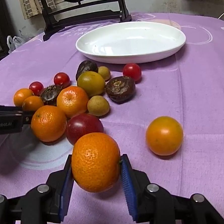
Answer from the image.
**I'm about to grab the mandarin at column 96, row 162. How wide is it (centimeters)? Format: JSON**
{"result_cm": 3.3}

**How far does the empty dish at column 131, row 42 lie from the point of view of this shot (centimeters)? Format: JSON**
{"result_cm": 34.4}

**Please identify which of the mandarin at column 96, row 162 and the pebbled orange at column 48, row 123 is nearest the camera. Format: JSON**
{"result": "mandarin"}

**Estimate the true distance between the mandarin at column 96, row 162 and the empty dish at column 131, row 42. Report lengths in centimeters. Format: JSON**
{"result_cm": 34.0}

